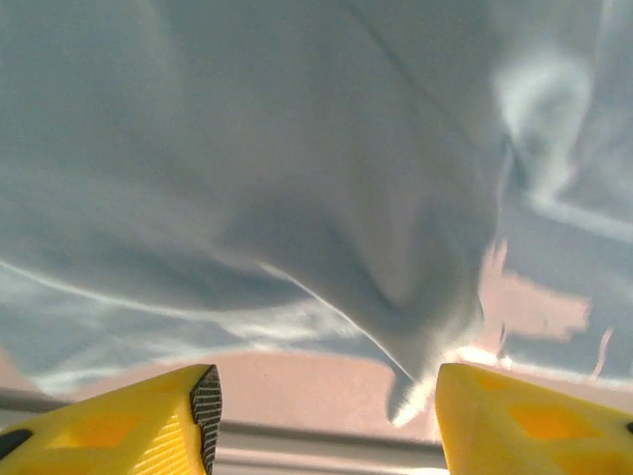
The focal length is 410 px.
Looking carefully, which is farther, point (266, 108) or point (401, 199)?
point (401, 199)

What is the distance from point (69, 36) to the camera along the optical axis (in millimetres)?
98

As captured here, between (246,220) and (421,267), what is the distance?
0.222 ft

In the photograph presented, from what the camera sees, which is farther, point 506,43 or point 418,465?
point 418,465

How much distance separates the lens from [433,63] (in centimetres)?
11.1

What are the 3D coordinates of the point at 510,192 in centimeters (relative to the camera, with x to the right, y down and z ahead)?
(6.7, -1.6, 13.9)

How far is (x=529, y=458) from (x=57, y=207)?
13.5cm

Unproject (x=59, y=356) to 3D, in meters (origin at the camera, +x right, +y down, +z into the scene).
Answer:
(-0.103, 0.047, 0.163)

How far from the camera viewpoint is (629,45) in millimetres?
113

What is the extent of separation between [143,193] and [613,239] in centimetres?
17.4

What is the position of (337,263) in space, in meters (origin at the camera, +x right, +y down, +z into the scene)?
(0.008, 0.010, 0.149)

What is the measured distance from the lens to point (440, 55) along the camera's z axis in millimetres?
110

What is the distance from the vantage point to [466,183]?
0.443ft

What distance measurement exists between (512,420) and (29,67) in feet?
0.431

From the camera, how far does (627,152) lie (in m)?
0.135

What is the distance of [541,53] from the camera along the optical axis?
112 mm

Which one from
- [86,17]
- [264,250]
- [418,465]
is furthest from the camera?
[418,465]

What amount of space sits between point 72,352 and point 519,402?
162mm

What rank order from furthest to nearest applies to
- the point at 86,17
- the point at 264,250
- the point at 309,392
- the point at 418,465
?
1. the point at 418,465
2. the point at 309,392
3. the point at 264,250
4. the point at 86,17

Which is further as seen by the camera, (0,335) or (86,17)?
(0,335)

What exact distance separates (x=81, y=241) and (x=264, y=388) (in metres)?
0.106

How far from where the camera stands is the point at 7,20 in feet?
0.311

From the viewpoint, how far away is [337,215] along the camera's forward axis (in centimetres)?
13.7
